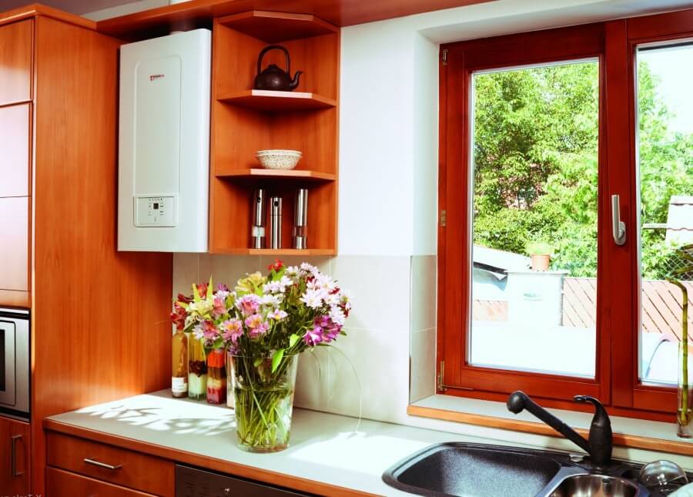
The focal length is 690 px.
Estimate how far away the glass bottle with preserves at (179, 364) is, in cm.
248.4
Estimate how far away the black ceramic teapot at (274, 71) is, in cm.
220.7
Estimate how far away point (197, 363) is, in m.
2.44
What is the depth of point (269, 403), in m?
1.87
